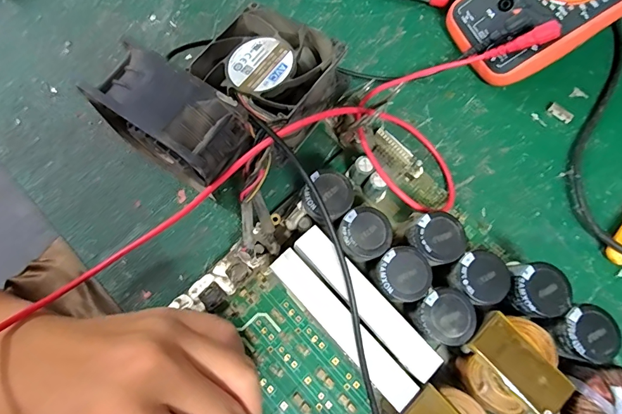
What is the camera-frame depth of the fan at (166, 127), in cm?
24.0
